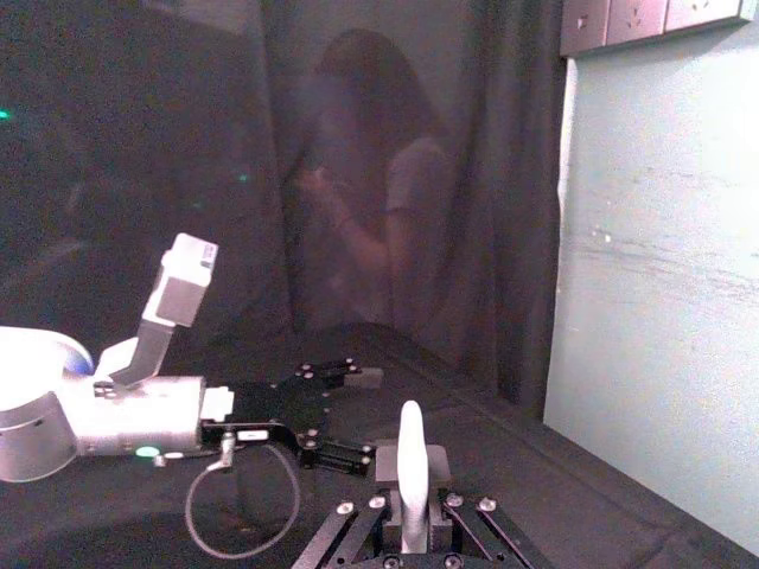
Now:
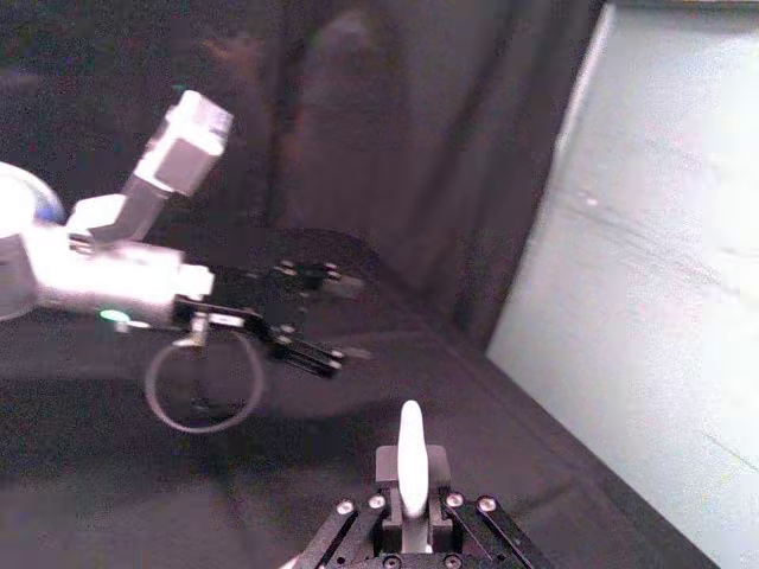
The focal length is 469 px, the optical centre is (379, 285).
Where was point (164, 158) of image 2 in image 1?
[161, 298]
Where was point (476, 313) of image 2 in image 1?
[522, 375]
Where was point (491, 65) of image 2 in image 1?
[474, 138]
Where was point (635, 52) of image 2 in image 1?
[606, 95]
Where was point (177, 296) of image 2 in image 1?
[201, 421]
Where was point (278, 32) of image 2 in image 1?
[273, 157]
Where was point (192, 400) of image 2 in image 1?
[236, 523]
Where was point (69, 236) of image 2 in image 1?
[94, 385]
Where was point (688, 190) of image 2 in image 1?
[700, 207]
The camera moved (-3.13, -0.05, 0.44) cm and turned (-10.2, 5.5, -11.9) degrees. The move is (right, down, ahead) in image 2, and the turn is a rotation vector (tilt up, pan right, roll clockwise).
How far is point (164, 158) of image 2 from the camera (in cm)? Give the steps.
In image 1: (161, 298)
Lens distortion: small
Corrected for the turn = (161, 298) rotated by (10.2, -5.5, 11.9) degrees = (110, 159)
Disparity in x = 110 - 164 = -54 px
Pixels from centre = 110 - 379 = -269 px
Depth = (focal length × move right - pixels from centre × move ahead) / disparity = (469 × (-3.13) - (-269) × 0.44) / (-54) = (-1467.97 - (-118.36)) / (-54) = -1349.61 / (-54) = 25.0 cm
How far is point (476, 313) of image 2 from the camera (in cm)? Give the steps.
In image 1: (522, 375)
Lens distortion: small
Corrected for the turn = (522, 375) rotated by (10.2, -5.5, 11.9) degrees = (460, 312)
Disparity in x = 460 - 476 = -16 px
Pixels from centre = 460 - 379 = 81 px
Depth = (focal length × move right - pixels from centre × move ahead) / disparity = (469 × (-3.13) - 81 × 0.44) / (-16) = (-1467.97 - 35.64) / (-16) = -1503.61 / (-16) = 94.0 cm
